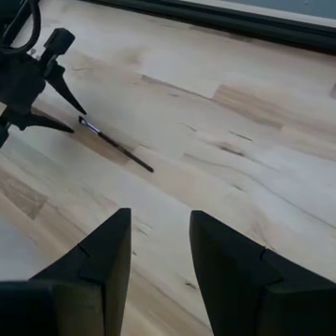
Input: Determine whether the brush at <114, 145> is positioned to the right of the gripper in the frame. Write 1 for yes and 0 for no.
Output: 0
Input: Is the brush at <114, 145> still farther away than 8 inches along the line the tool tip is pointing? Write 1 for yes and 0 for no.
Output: 1
